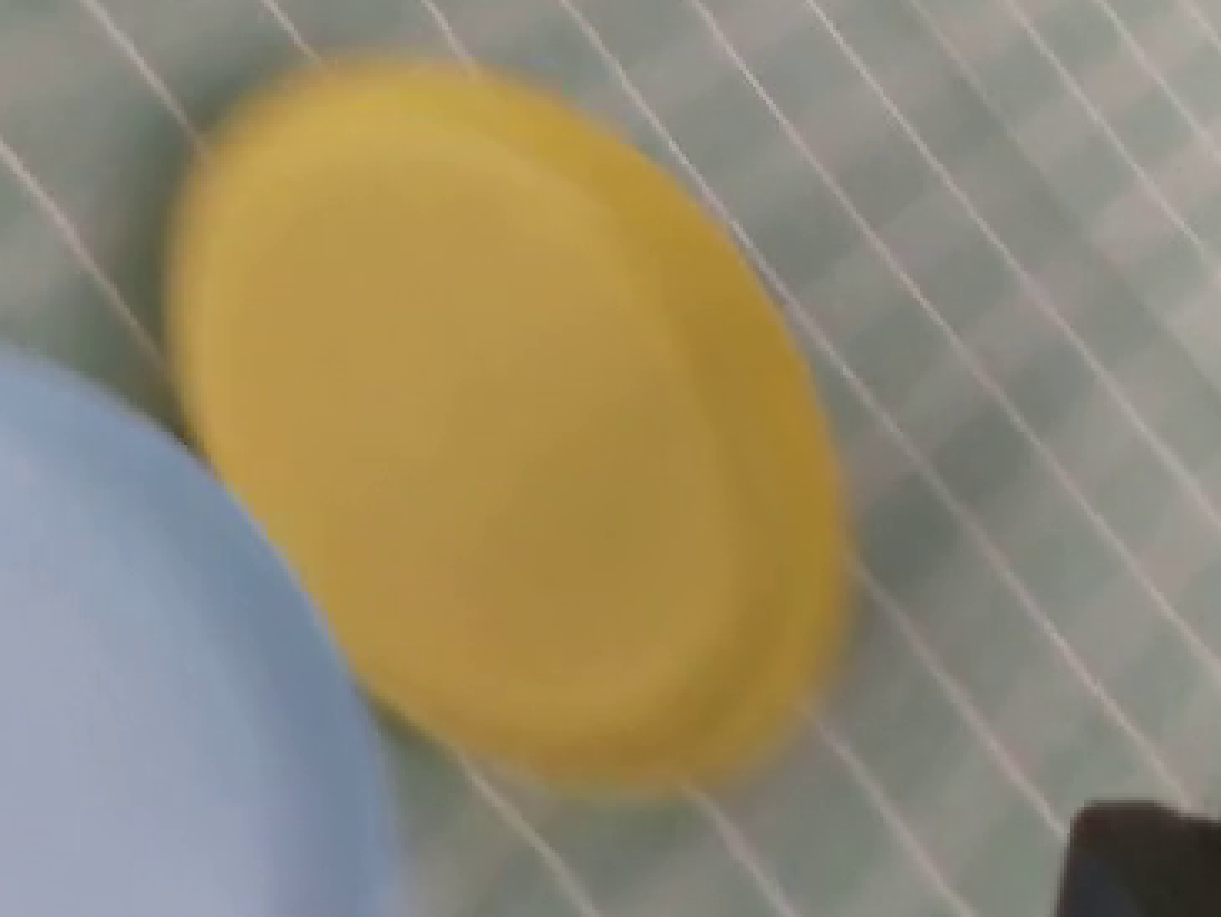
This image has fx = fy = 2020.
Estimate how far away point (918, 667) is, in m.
0.504
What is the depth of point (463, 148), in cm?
51.9
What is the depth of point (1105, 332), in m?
0.595
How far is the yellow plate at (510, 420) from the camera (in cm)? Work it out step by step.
Real size ≈ 19.9 cm
Edge pixels: (281, 80), (756, 760)
Size in pixels = √((756 − 281)² + (760 − 80)²) = 829 px
Distance = focal length × real size ÷ size in pixels = 2020 × 19.9 ÷ 829 = 48.5 cm
